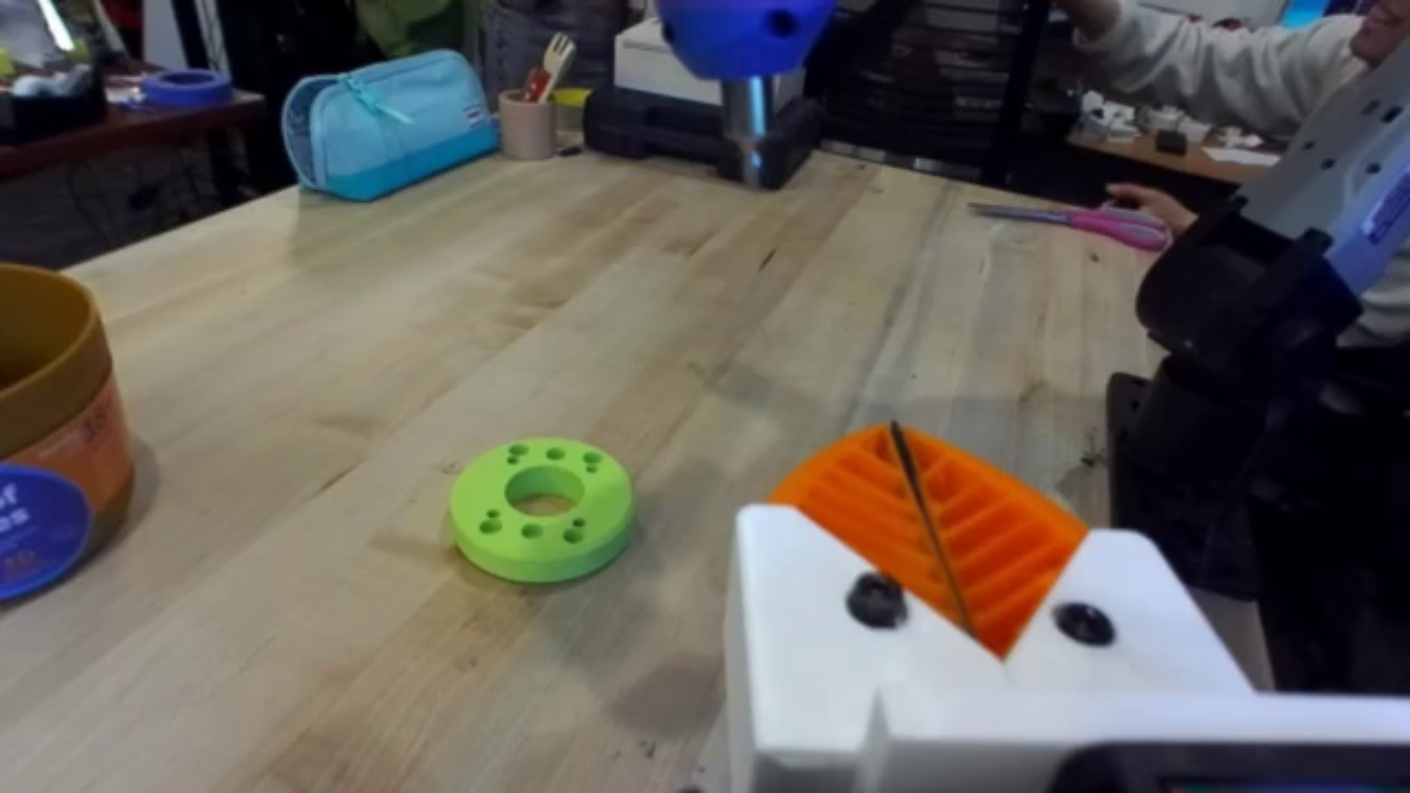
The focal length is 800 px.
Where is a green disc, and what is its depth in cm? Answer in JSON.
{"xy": [536, 549], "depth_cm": 35.7}
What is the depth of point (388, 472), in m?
0.418
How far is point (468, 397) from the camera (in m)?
0.479
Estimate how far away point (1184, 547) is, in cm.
40.8
